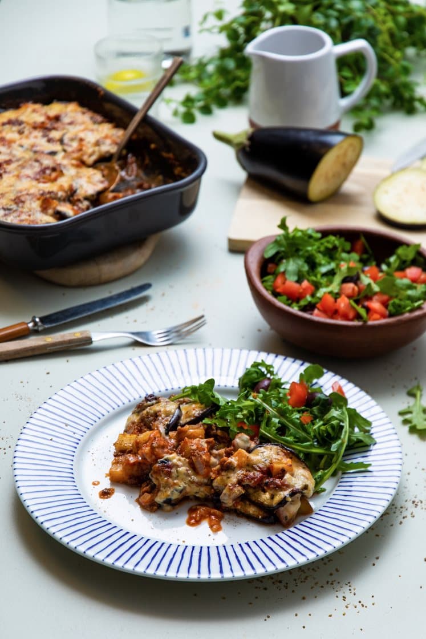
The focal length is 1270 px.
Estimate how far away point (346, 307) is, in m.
1.003
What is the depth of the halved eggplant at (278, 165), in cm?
123.7
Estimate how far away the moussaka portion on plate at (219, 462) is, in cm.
86.7
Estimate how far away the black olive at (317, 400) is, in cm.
92.7
